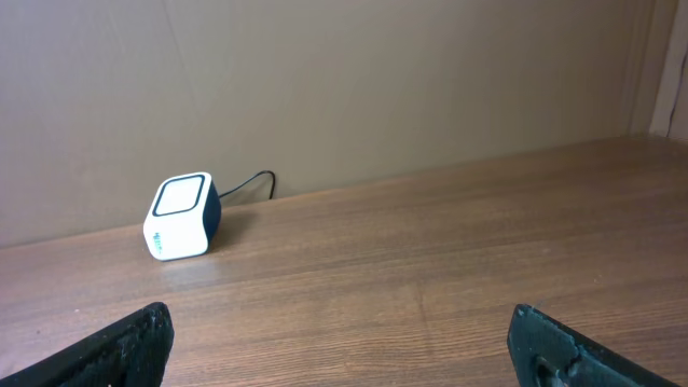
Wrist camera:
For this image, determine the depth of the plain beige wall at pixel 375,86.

571 mm

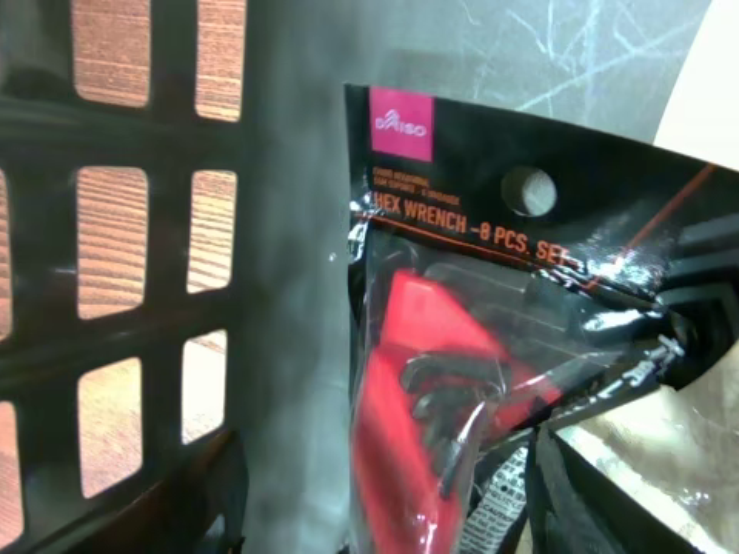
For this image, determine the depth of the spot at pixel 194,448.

119 mm

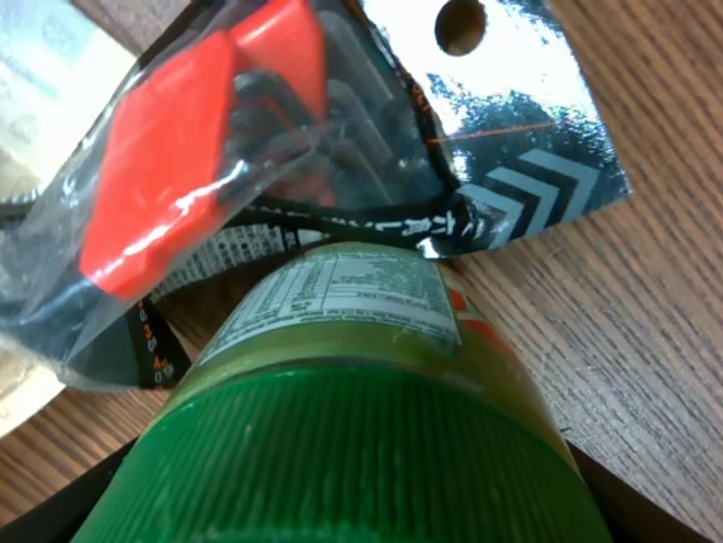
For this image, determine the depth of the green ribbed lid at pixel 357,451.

54 mm

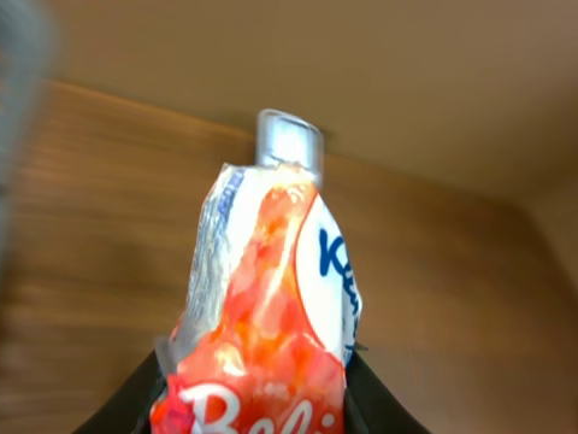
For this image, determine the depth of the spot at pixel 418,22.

590 mm

